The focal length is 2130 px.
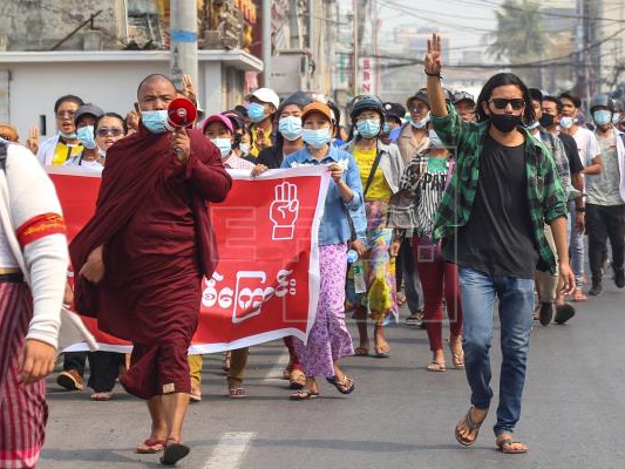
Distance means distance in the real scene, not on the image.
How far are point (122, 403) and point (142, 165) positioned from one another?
2870mm

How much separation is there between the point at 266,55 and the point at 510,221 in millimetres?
30382

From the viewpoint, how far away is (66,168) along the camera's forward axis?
14499mm

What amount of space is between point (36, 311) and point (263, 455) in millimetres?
4333

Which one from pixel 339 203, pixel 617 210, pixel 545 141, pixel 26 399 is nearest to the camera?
pixel 26 399

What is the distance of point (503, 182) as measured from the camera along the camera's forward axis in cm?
1072

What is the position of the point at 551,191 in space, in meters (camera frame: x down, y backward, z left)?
(-0.22, -10.87, -1.22)

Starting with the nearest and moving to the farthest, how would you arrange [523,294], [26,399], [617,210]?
[26,399]
[523,294]
[617,210]

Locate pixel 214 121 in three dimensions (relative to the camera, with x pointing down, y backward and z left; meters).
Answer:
(-0.75, -14.19, 0.65)

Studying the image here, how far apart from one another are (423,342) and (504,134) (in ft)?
22.1

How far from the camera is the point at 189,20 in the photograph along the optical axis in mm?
21478

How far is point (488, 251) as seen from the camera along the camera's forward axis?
1073cm

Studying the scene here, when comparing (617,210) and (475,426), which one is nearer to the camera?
(475,426)

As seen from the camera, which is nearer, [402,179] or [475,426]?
[475,426]

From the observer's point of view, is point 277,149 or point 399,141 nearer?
point 277,149

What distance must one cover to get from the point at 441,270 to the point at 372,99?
1373 mm

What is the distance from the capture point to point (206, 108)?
34370 millimetres

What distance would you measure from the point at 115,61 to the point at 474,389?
2520cm

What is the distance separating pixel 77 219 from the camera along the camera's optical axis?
1458 centimetres

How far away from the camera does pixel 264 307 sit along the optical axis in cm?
1381

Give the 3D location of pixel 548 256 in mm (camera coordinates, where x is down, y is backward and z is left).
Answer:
(111, -10924, -1206)

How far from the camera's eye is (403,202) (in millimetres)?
15844

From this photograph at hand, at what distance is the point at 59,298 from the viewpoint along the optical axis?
661 centimetres
